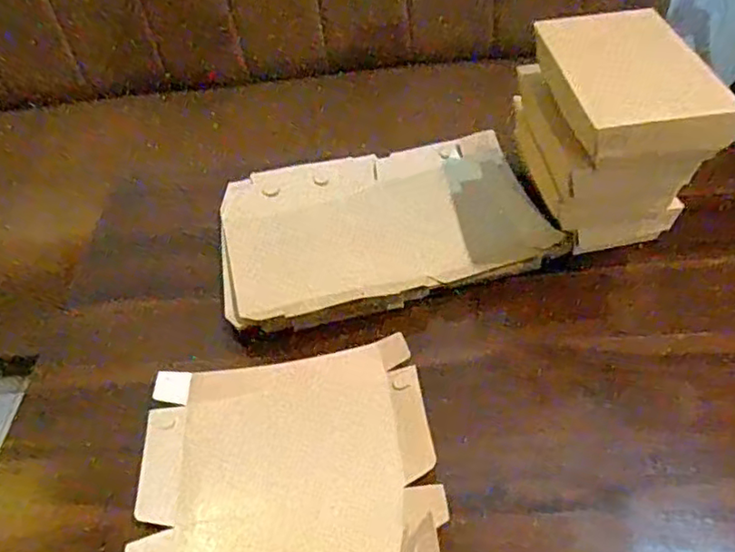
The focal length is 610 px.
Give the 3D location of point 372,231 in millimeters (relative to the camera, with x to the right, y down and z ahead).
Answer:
(6, -50, 680)

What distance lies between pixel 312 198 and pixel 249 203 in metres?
0.07

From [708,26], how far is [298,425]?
5.194 ft

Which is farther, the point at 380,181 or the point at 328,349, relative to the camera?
the point at 380,181

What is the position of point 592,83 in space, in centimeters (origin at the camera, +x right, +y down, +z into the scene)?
(17.7, -15.2, 48.3)

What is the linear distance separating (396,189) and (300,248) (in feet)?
0.46

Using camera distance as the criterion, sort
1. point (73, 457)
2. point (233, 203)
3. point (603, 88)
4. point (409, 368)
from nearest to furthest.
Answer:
point (603, 88) < point (409, 368) < point (73, 457) < point (233, 203)

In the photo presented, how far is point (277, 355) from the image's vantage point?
578 millimetres

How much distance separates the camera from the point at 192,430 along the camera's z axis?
0.54m

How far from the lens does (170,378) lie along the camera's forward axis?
556mm

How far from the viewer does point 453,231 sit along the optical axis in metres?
0.66

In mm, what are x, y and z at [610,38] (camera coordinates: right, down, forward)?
(209, -204, 528)

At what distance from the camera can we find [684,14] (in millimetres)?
1581

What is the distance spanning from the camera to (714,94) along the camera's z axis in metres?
0.45

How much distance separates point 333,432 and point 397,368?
0.08 metres

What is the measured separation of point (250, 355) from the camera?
57.5cm

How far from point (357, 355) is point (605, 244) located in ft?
0.89

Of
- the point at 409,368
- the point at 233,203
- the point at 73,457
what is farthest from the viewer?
the point at 233,203

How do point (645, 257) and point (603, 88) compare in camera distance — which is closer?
point (603, 88)

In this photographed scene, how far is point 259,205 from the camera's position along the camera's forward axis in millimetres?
708

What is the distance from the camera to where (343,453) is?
20.21 inches

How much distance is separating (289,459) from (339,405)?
0.206 ft
